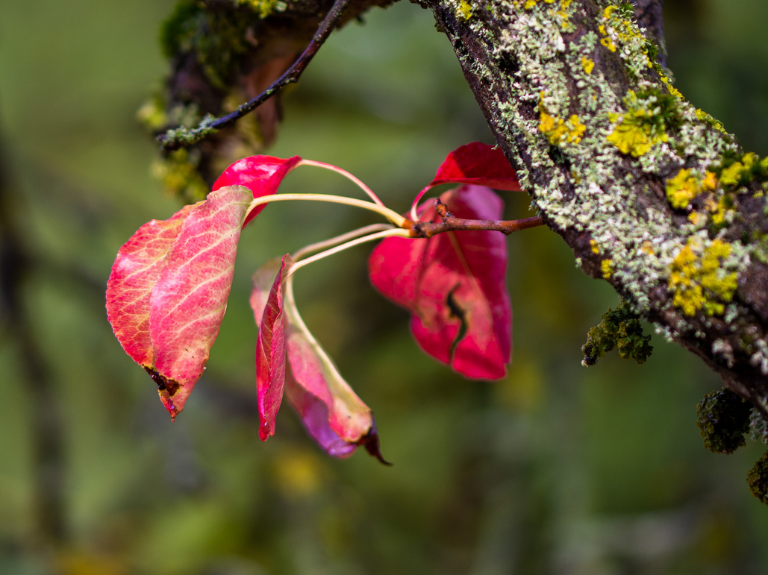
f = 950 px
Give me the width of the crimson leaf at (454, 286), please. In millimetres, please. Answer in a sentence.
The real width of the crimson leaf at (454, 286) is roughly 37 millimetres.

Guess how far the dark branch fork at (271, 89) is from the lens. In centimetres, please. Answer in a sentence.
The dark branch fork at (271, 89) is at a depth of 24.3 centimetres.

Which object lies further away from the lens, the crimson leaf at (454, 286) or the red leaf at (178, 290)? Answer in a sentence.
From the camera's viewpoint, the farther of the crimson leaf at (454, 286) and the red leaf at (178, 290) is the crimson leaf.

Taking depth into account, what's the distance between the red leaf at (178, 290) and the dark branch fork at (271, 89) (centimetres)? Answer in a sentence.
From the red leaf at (178, 290) to the dark branch fork at (271, 89) it is 5.7 centimetres.

